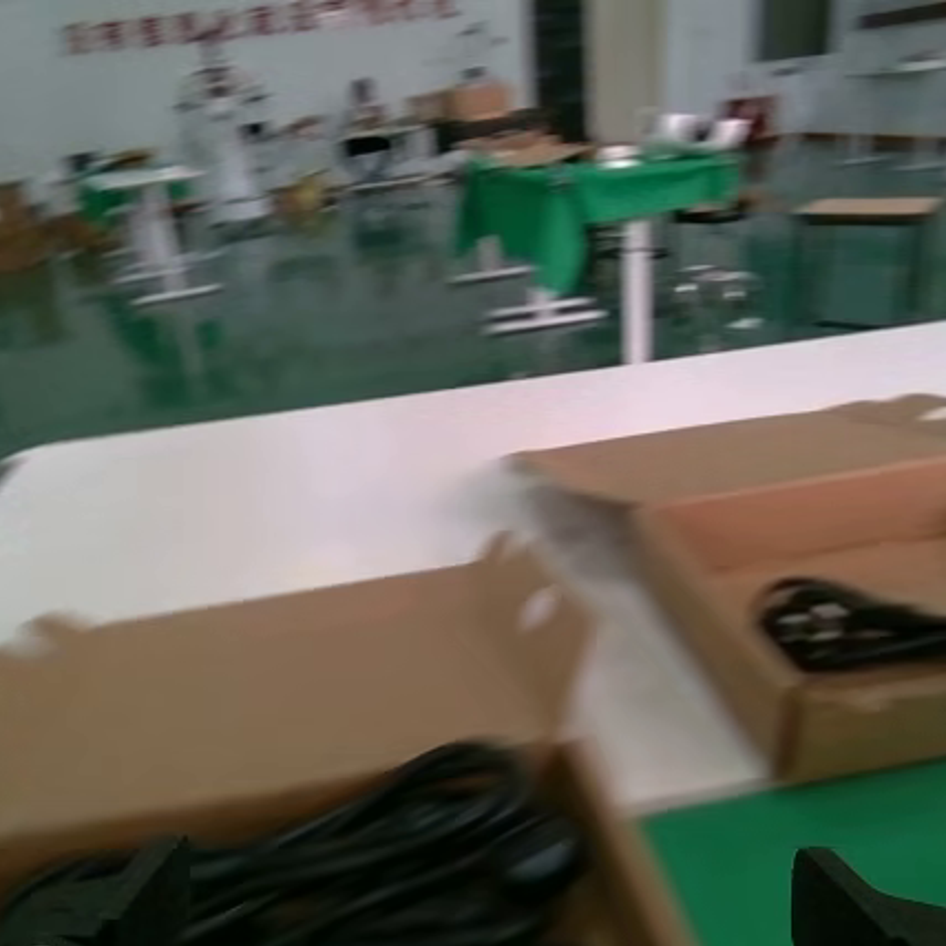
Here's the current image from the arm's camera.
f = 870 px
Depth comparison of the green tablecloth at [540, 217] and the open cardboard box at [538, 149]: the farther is the open cardboard box.
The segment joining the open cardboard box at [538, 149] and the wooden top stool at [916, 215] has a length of 1413 millimeters.
